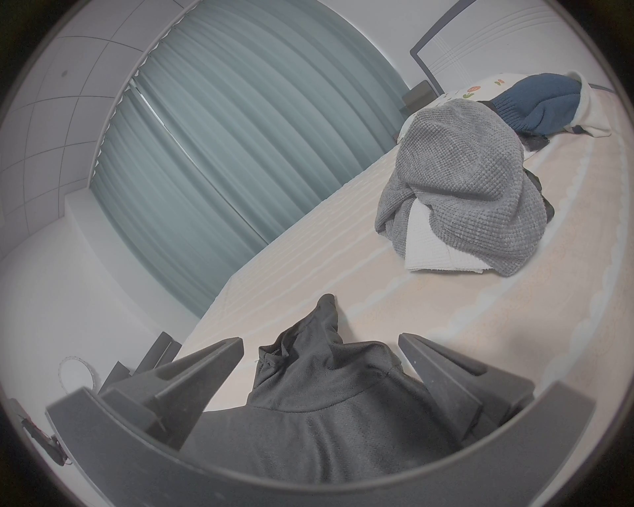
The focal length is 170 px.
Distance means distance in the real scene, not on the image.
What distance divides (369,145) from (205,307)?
2453mm

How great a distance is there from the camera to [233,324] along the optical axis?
1.391 feet

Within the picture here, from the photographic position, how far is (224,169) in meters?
1.176

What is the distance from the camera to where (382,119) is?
105.2cm

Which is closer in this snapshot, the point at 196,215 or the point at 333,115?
the point at 333,115

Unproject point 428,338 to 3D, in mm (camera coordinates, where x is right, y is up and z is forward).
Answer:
(88, -66, 111)

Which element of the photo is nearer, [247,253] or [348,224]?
[348,224]

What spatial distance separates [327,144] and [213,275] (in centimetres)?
164.5

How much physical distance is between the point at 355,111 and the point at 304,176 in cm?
62.5

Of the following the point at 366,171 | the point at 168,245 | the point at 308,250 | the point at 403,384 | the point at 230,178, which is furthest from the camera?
the point at 168,245

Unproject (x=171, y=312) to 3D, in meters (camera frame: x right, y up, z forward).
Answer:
(-1.875, -0.753, 1.738)

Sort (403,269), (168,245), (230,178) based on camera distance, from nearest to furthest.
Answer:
(403,269)
(230,178)
(168,245)

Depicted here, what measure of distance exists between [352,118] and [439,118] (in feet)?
3.976

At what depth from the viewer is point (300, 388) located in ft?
0.446

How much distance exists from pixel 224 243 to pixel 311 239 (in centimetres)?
125.7

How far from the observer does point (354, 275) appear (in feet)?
0.795

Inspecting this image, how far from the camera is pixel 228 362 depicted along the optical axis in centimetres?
7.1

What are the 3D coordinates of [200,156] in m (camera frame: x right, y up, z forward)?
(-0.956, 0.801, 1.118)

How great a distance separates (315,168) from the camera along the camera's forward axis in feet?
3.859

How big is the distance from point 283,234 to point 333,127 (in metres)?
0.842

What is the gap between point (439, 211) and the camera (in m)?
0.119

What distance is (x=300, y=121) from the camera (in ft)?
3.366

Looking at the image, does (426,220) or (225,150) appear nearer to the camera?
(426,220)
